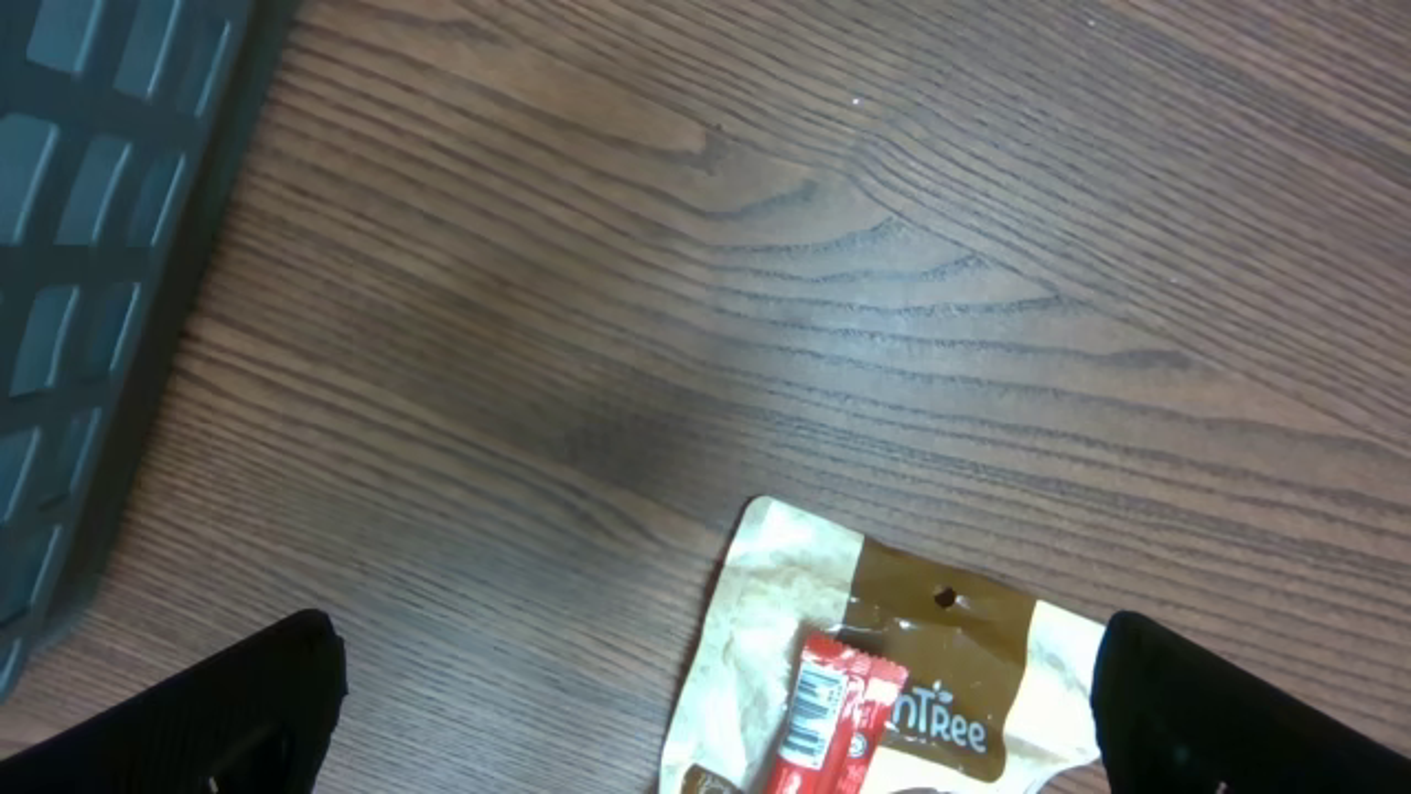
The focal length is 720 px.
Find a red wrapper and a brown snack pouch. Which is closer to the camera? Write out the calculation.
Red wrapper: at (849, 682), depth ≈ 23.0 cm
Brown snack pouch: at (997, 651), depth ≈ 25.6 cm
Depths: 23.0 < 25.6
Answer: red wrapper
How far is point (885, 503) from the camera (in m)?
0.256
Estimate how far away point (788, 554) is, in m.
0.256
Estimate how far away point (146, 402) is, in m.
0.227
